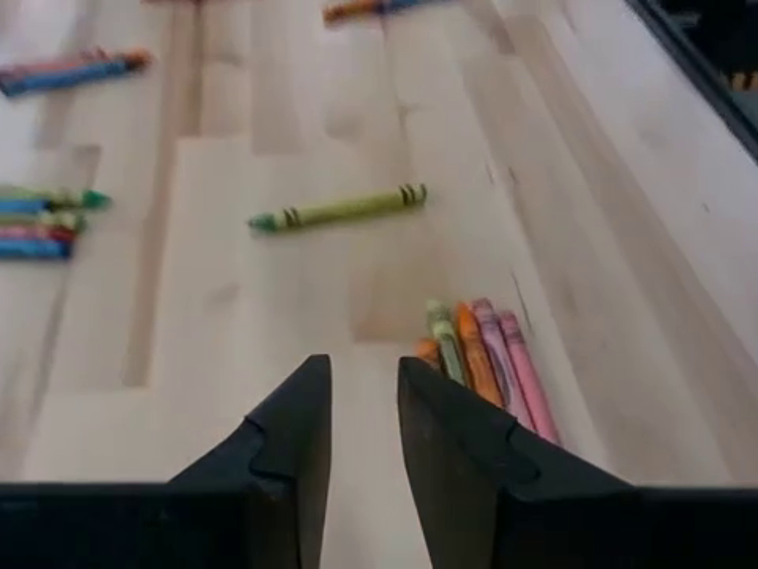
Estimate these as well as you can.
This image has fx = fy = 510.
If a sideways scanning beam hits the magenta crayon @ column 482, row 307 after the yellow-green crayon @ column 292, row 218, is it travelling toward the left or right?
right
If every pixel's y is replaced by the image height minus y, which side of the magenta crayon @ column 482, row 307 does the yellow-green crayon @ column 292, row 218 land on, left or right?
left
